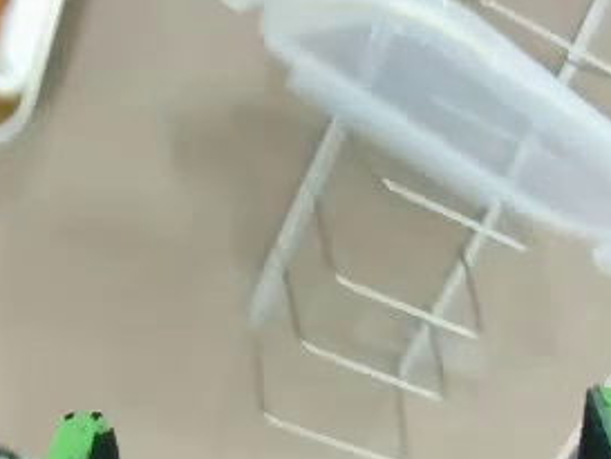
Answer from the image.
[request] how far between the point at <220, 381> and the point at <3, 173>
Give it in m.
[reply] About 0.159 m
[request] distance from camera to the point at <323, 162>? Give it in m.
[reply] About 0.394 m
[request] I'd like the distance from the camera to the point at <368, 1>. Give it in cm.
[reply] About 22.0 cm
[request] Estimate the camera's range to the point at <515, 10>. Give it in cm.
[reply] About 37.0 cm
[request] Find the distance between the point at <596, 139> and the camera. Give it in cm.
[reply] About 22.1 cm
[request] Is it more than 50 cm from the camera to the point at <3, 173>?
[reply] No
